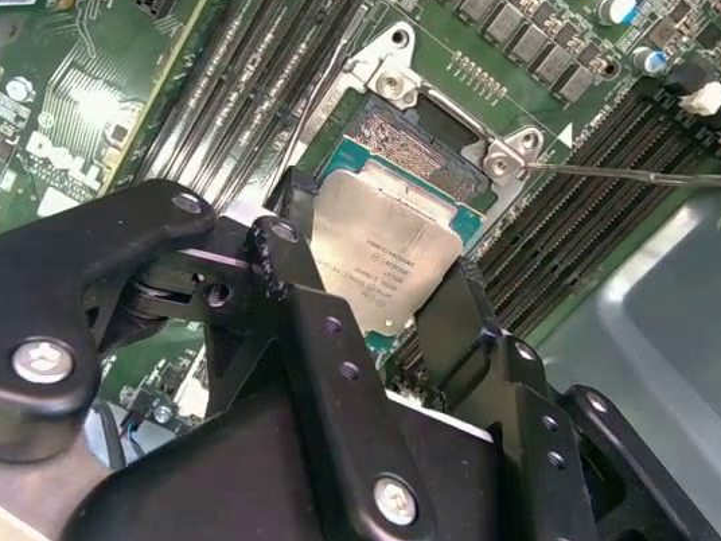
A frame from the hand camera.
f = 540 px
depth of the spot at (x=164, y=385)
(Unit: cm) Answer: around 22.8 centimetres
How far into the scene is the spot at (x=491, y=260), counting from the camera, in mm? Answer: around 206 millimetres
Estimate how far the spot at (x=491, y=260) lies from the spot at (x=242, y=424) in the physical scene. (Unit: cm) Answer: around 15.2 centimetres
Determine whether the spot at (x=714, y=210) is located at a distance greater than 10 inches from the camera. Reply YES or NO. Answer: NO
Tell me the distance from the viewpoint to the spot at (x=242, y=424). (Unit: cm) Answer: around 7.2 centimetres
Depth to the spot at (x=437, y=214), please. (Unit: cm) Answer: around 14.7 centimetres
